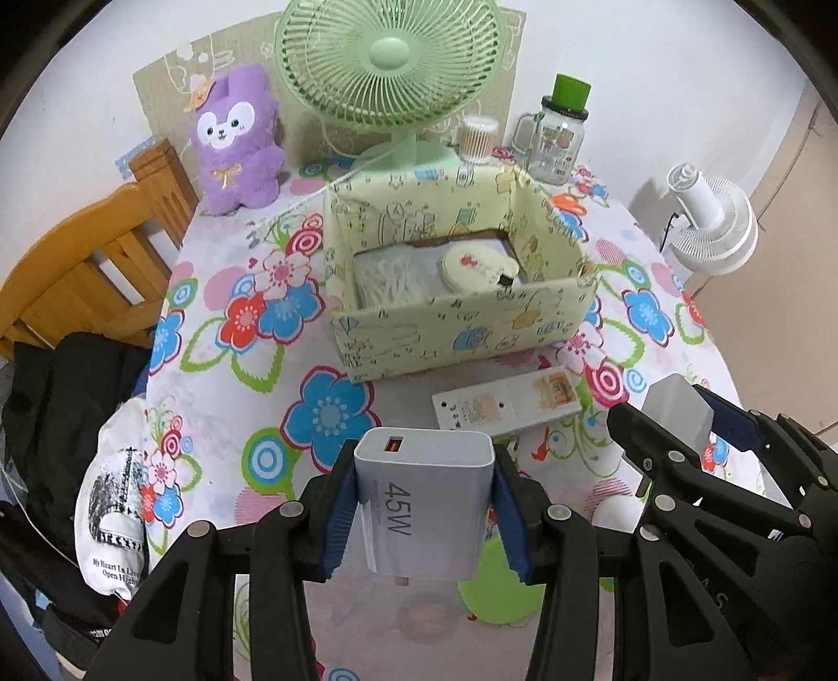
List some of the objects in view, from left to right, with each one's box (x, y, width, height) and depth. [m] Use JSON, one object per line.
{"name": "purple plush toy", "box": [192, 64, 93, 151], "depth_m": 0.313}
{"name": "patterned storage box", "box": [324, 164, 274, 217], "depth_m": 0.275}
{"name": "white power strip", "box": [433, 368, 148, 69], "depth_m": 0.246}
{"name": "green round coaster", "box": [458, 536, 87, 88], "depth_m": 0.192}
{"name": "toothpick container", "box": [459, 115, 40, 49], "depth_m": 0.391}
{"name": "glass jar", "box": [511, 97, 78, 88], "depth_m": 0.381}

